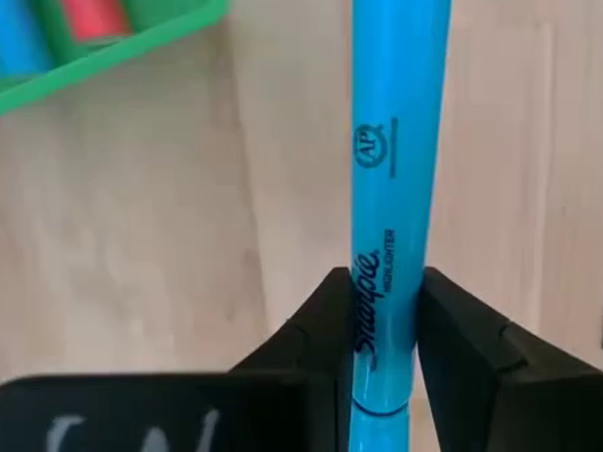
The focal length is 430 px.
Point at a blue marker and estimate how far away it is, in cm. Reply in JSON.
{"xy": [402, 14], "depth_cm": 7.4}
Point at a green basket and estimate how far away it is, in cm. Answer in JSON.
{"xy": [176, 0], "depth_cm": 16.5}
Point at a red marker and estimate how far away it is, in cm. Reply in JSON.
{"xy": [108, 31], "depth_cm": 15.2}
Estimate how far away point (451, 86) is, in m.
0.193
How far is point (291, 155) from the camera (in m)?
0.190
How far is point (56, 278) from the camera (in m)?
0.189
